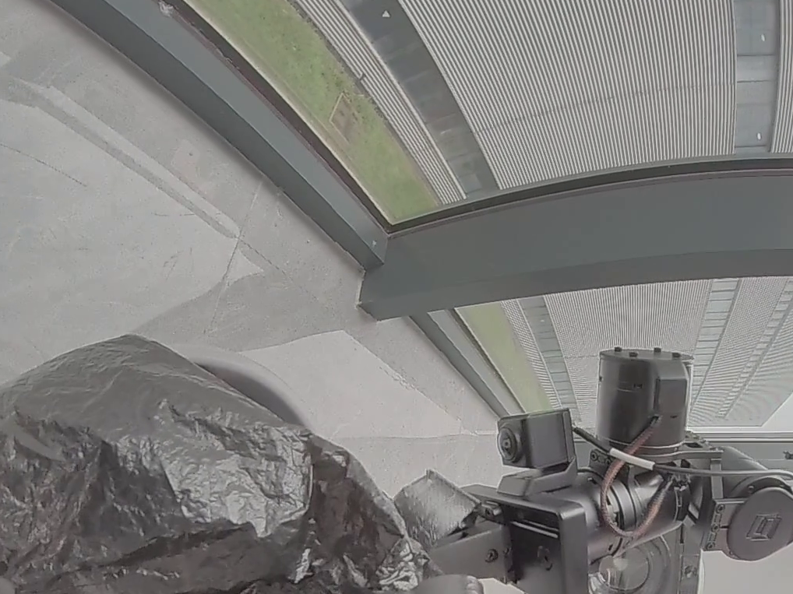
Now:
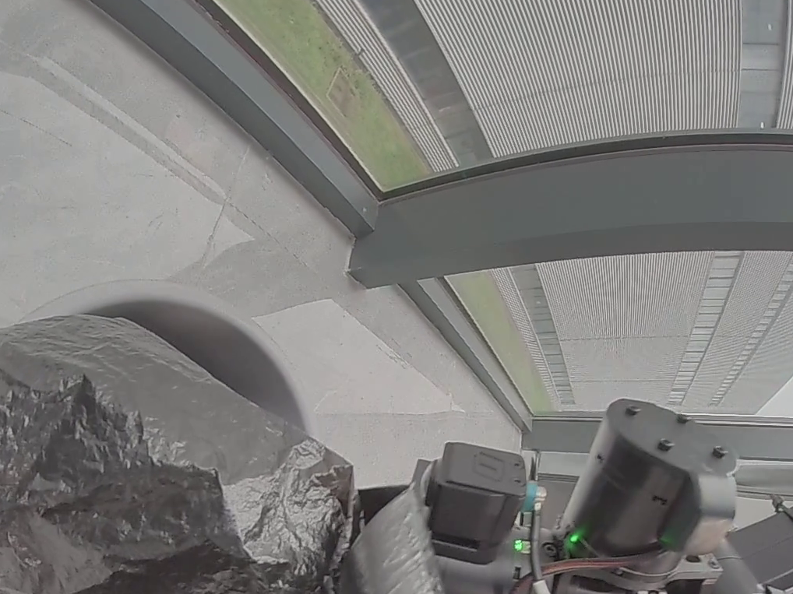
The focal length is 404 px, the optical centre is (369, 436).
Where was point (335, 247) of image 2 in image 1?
[345, 280]
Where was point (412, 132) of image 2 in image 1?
[415, 156]
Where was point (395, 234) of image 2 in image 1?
[404, 266]
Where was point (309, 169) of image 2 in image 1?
[319, 204]
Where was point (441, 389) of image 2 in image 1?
[450, 416]
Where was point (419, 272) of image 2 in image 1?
[429, 304]
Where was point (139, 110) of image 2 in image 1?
[151, 149]
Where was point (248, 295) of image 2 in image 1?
[262, 332]
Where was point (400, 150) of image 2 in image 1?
[404, 176]
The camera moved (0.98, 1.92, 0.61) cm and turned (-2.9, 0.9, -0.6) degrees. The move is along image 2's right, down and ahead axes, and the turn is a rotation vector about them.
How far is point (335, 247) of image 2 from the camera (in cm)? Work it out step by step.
Match in image 1: (345, 280)
Lens distortion: too large to triangulate
Estimated depth ≈ 66.4 cm
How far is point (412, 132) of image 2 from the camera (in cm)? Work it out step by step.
Match in image 1: (415, 156)
Lens distortion: too large to triangulate
Estimated depth ≈ 54.6 cm
